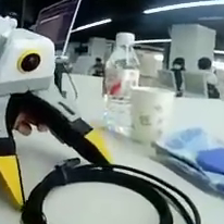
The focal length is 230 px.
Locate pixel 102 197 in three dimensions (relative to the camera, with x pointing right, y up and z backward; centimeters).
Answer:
(-0.9, -7.9, -20.3)

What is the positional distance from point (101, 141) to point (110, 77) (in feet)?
0.578

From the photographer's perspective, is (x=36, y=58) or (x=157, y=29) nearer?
(x=36, y=58)

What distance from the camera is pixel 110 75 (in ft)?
1.324

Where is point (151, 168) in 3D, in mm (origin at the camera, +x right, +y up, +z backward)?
(48, -68, -269)

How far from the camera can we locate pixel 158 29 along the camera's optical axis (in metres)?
5.325

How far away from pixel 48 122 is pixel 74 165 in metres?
0.069

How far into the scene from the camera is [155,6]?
481.2cm

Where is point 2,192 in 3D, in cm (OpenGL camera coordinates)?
(-10.7, -7.5, -19.6)

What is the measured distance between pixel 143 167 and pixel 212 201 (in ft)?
0.324

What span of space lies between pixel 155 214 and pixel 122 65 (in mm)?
275

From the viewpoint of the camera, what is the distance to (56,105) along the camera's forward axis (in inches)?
10.55

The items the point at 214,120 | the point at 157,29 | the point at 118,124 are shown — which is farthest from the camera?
the point at 157,29

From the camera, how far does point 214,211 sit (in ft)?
0.598

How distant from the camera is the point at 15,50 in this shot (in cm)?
21.5

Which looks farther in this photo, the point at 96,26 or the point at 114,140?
the point at 96,26

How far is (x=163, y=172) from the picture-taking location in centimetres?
26.3

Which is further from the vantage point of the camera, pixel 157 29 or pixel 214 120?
pixel 157 29

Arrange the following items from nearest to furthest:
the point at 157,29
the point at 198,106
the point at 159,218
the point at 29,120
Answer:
the point at 159,218 < the point at 29,120 < the point at 198,106 < the point at 157,29

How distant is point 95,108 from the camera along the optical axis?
0.637 metres

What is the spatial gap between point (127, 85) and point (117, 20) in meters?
5.564

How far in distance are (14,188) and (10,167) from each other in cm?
2.0

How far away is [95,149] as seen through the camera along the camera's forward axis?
24.7 centimetres
